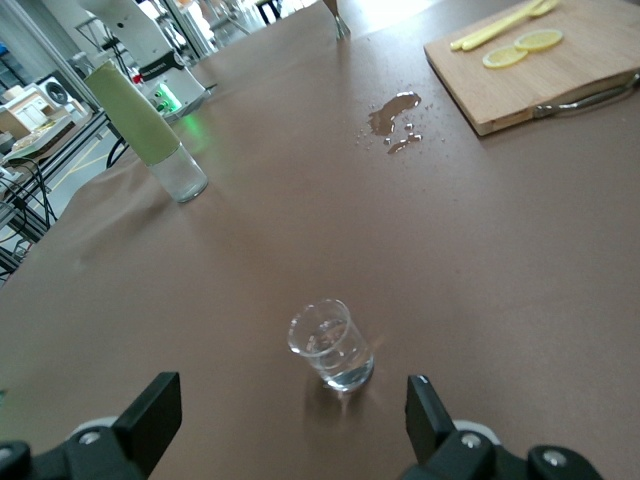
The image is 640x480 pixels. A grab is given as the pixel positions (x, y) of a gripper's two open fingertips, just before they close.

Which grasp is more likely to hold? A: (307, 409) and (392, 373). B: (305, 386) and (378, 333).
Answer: B

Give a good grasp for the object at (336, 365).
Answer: [[310, 390], [379, 335]]

